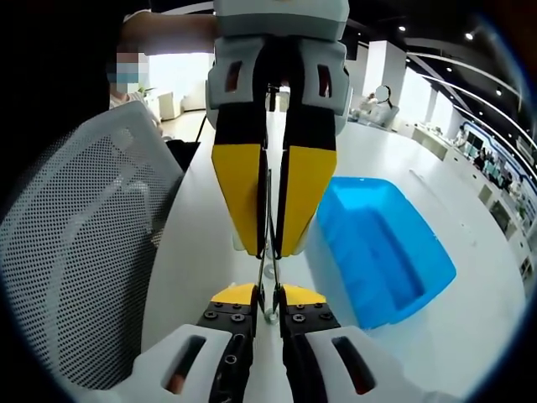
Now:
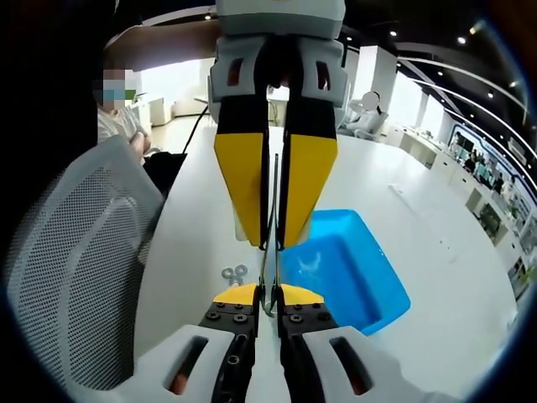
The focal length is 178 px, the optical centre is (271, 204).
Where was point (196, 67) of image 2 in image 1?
[206, 59]
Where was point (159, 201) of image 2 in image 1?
[176, 174]
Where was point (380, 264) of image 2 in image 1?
[421, 234]
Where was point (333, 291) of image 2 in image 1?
[374, 265]
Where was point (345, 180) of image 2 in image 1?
[369, 161]
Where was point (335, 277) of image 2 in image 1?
[376, 250]
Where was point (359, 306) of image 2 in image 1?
[403, 281]
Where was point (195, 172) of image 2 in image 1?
hidden
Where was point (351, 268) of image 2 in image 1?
[389, 241]
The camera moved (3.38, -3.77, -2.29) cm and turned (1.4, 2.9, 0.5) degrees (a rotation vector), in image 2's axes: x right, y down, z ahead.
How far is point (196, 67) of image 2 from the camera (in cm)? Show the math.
Match in image 1: (206, 59)
Lens distortion: too large to triangulate
Depth ≈ 291.0 cm
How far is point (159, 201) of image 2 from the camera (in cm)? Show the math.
Match in image 1: (176, 174)
Lens distortion: too large to triangulate
Depth ≈ 28.5 cm
